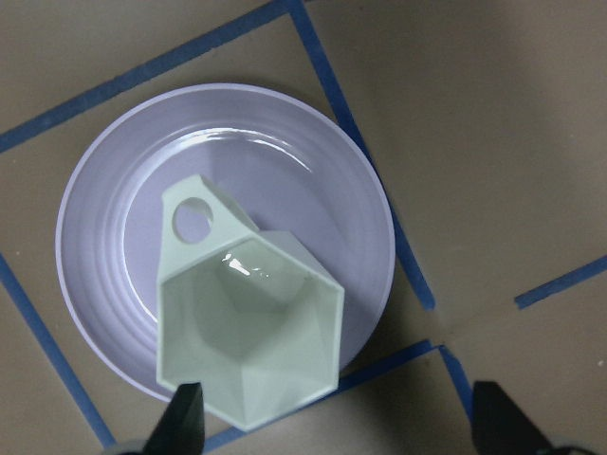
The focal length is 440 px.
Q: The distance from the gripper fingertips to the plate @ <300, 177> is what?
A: ~146 mm
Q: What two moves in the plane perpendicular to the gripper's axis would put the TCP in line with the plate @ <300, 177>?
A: left 16 mm, up 77 mm
